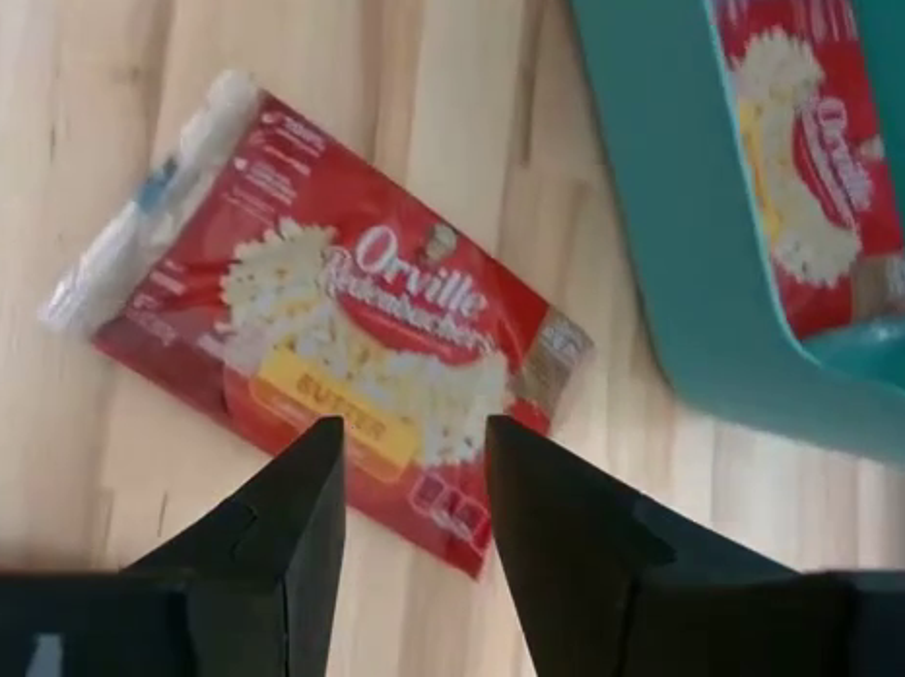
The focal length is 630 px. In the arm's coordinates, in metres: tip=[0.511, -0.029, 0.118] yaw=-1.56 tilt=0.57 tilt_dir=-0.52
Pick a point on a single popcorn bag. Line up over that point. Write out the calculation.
Single popcorn bag: at (327, 352)
Spot straight below the gripper: (291, 424)
Error right in the image ≈ 0.009 m
Error up in the image ≈ 0.025 m
Image right, in the arm's axes = (cos(yaw), sin(yaw)) = (cos(-1.56), sin(-1.56)) = (0.011, -1.000)
Image up, in the arm's axes = (-sin(yaw), cos(yaw)) = (1.000, 0.011)
Move = error right × image right + error up × image up = 0.009 × (0.011, -1.000) + 0.025 × (1.000, 0.011) = (0.025, -0.009) m
Target = tip + move = (0.511, -0.029) + (0.025, -0.009) = (0.536, -0.038) m
Length of the move = √(0.025² + (-0.009)²) = 0.027 m
Already lined up (within 0.02 m)? 0.027 ≥ 0.02, so no
